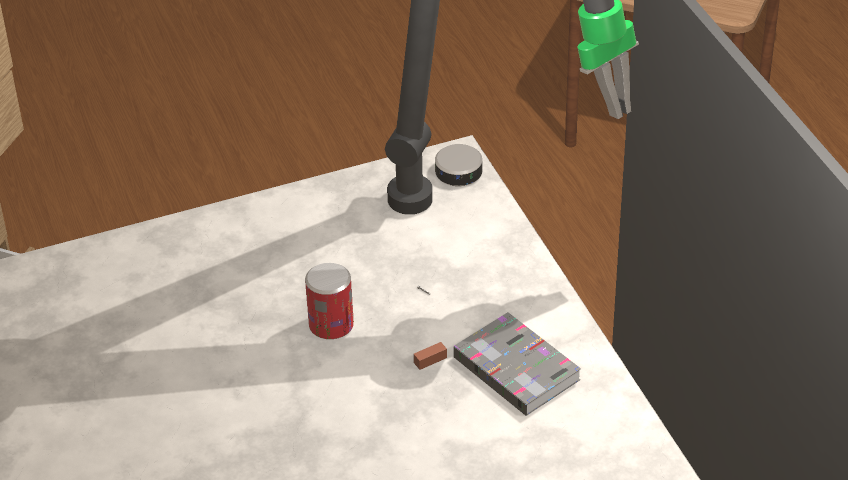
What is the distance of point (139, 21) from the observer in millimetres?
5074

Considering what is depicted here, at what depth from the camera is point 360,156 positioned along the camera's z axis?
15.208 feet

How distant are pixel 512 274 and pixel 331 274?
0.336m

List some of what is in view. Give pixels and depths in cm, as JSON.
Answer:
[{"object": "book", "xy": [517, 363], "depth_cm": 304.6}, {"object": "block", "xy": [430, 355], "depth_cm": 306.9}]

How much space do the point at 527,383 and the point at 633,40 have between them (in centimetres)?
56.6

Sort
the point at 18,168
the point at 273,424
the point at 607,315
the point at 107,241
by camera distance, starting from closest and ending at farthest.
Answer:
1. the point at 273,424
2. the point at 107,241
3. the point at 607,315
4. the point at 18,168

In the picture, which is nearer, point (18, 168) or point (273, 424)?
point (273, 424)

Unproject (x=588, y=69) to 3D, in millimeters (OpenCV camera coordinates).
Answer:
(257, -267, 2996)

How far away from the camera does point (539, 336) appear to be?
3090 mm

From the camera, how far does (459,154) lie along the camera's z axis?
11.237 feet

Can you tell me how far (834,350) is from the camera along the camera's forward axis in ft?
10.112

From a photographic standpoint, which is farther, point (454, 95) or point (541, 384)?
point (454, 95)

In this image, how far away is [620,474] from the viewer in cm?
290.3

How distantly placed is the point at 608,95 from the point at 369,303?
0.531 meters

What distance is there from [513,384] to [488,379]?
4.7 cm

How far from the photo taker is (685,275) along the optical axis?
3587mm

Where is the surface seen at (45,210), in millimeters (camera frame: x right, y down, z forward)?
(-891, -69, 4509)

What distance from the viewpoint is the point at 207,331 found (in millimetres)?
3151
